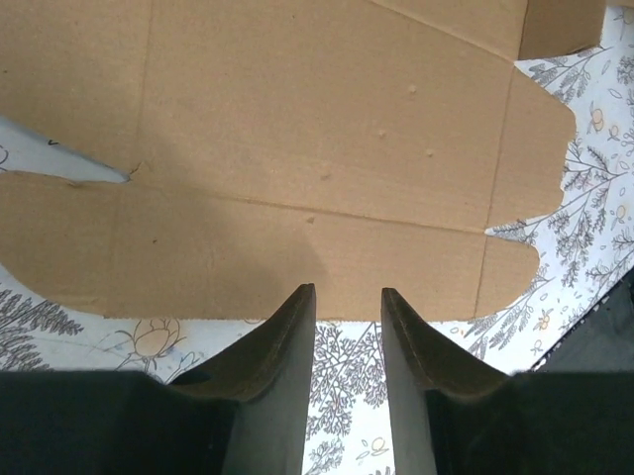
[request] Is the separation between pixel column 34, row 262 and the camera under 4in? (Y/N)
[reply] N
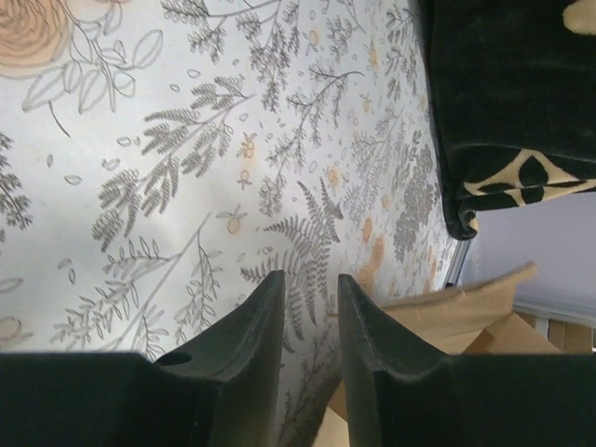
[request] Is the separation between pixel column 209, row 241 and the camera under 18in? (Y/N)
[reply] Y
